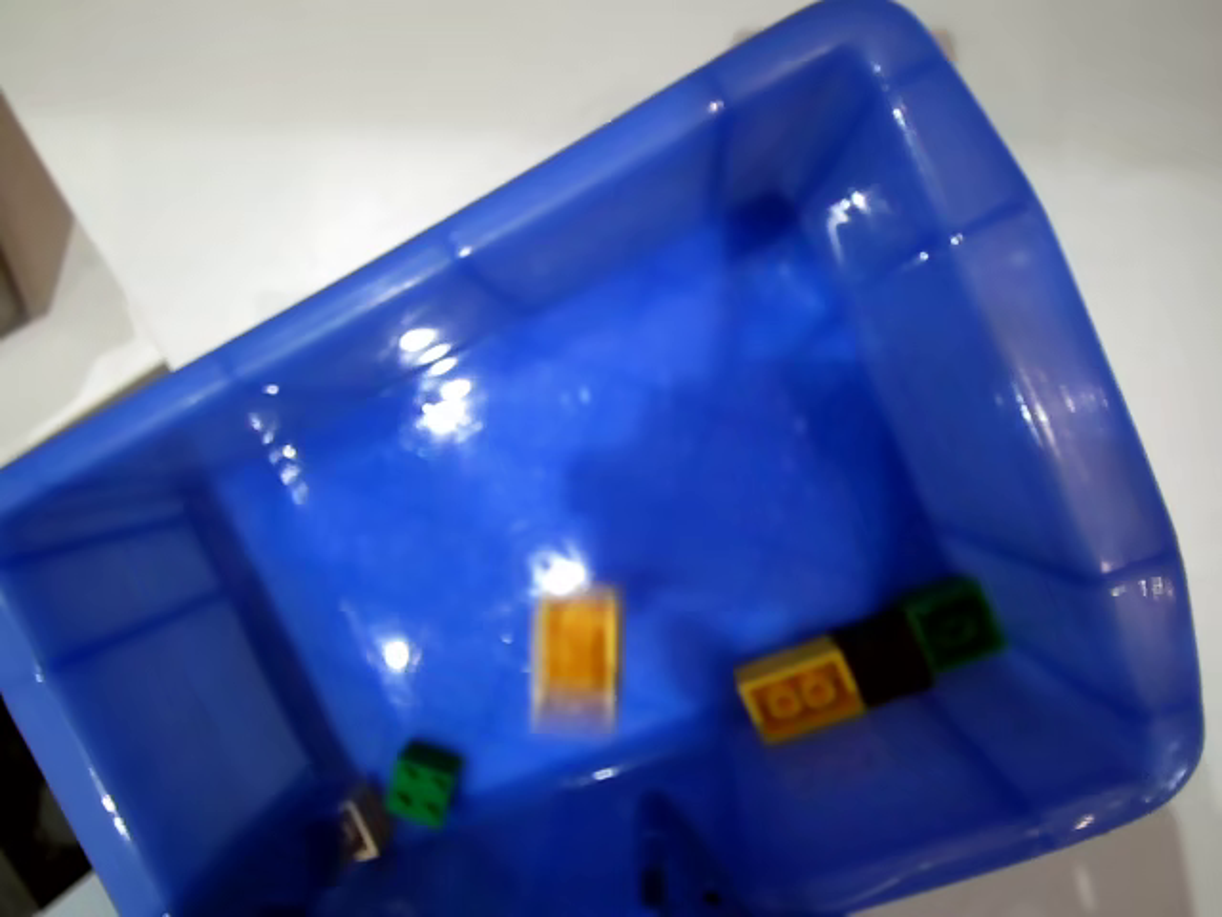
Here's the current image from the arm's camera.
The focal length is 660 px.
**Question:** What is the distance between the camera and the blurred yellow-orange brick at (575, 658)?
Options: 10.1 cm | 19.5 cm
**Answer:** 19.5 cm

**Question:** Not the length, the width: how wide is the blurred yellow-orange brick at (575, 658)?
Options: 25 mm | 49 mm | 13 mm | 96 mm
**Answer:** 25 mm

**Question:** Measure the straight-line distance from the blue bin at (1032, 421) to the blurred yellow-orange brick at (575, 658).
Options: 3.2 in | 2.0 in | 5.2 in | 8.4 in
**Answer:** 5.2 in

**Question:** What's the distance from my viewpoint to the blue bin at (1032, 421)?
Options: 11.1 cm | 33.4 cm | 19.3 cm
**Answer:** 11.1 cm

